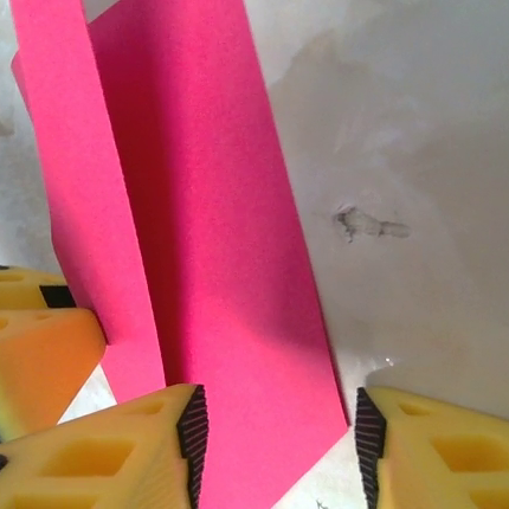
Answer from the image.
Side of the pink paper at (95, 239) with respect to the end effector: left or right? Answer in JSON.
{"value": "left"}
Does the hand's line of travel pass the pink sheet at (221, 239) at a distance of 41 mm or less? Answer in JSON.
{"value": true}
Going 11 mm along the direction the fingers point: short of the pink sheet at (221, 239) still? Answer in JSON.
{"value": true}
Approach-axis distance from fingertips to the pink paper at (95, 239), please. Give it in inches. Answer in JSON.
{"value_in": 1.6}
